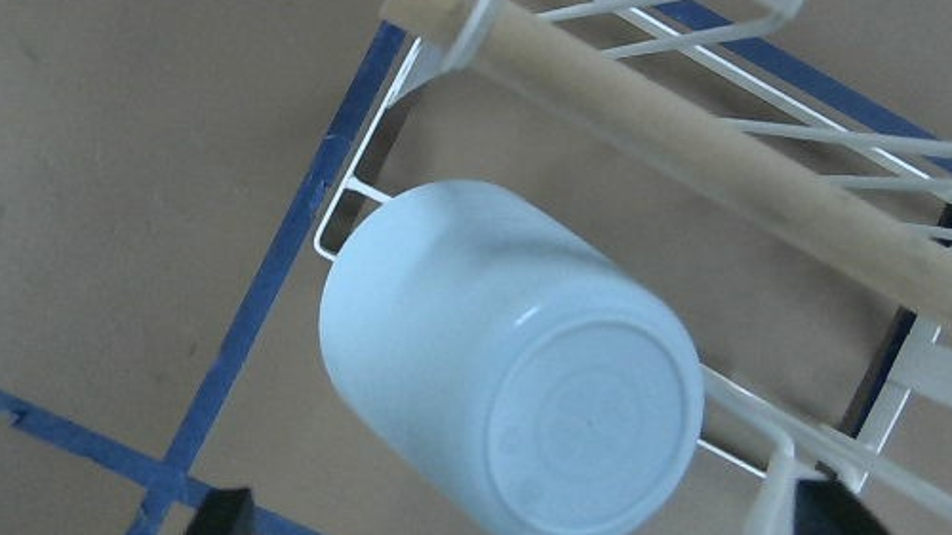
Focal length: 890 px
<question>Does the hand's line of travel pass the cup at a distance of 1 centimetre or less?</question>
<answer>nope</answer>
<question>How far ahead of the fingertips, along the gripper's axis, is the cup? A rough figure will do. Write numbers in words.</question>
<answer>one centimetre</answer>
